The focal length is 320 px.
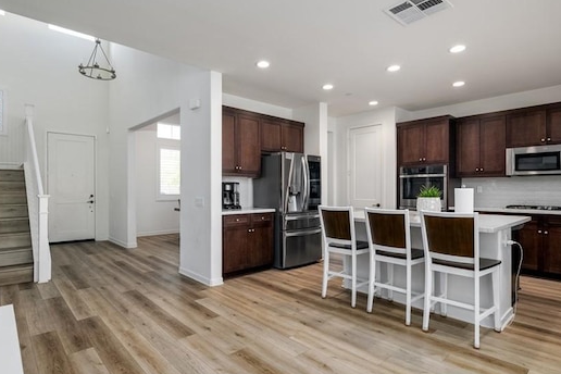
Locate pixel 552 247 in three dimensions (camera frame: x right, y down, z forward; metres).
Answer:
(3.53, 0.79, 4.35)

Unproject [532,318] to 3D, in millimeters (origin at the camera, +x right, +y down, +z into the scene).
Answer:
(2359, 1237, 3124)

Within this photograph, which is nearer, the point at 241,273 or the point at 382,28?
the point at 382,28

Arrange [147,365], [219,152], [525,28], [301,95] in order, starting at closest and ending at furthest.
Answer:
[147,365] → [525,28] → [219,152] → [301,95]

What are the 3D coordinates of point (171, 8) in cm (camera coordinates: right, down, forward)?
(-89, -145, 256)

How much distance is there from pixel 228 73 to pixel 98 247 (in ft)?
15.1

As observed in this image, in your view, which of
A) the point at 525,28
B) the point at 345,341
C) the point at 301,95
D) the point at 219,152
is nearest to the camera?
the point at 345,341

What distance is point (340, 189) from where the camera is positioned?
6758mm

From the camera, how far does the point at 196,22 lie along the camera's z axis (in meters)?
2.80

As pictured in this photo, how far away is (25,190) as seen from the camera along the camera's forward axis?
5.20 m

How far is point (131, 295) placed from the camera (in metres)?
3.55

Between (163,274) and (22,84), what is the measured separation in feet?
17.5

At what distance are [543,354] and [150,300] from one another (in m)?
3.48

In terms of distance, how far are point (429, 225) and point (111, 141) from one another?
685 centimetres

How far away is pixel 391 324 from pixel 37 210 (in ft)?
14.9

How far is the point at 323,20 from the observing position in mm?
2806

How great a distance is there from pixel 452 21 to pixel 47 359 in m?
4.20

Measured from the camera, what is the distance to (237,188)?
16.8 ft

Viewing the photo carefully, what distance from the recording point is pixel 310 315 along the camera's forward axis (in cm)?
307

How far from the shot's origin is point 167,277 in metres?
4.27

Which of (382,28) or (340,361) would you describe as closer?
(340,361)

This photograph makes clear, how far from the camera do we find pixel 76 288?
3715 millimetres

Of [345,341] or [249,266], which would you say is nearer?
[345,341]
